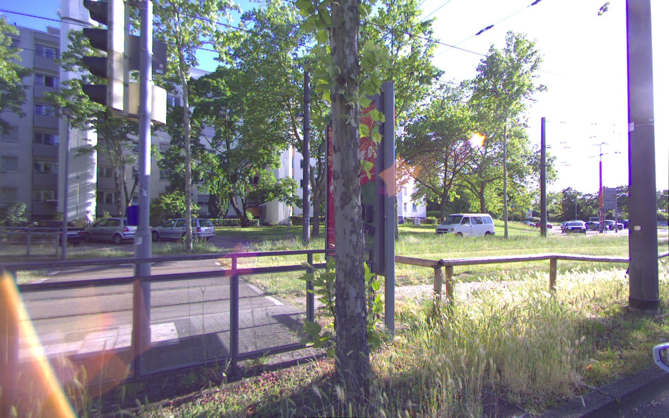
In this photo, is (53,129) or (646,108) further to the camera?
(53,129)

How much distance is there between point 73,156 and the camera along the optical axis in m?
31.6

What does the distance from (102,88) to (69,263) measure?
867cm

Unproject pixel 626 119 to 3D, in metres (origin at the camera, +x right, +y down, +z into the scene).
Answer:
(4.31, -1.31, 5.11)

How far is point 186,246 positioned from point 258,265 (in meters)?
5.65

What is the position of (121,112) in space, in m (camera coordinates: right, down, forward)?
(-2.16, -0.96, 3.44)

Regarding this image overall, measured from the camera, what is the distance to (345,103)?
2.32 metres

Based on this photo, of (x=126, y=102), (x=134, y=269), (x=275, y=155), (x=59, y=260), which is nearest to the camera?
(x=126, y=102)

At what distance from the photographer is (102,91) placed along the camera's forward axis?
3324 mm

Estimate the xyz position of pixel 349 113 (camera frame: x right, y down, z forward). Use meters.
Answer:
(0.09, -0.64, 2.34)

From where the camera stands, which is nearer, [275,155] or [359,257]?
[359,257]

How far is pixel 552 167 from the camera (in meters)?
34.1

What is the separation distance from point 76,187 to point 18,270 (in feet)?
93.7

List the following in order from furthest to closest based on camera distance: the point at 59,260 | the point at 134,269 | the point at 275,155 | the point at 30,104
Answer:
1. the point at 30,104
2. the point at 275,155
3. the point at 59,260
4. the point at 134,269

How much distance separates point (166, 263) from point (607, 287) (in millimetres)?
10526

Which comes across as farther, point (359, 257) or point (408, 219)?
point (408, 219)

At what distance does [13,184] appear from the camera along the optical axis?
3227 cm

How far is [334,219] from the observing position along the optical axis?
240 cm

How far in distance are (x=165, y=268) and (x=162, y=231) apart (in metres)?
13.5

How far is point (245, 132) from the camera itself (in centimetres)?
2384

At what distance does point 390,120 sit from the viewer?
3.73m

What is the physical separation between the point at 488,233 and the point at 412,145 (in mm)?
14104

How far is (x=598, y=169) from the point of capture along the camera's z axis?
165ft
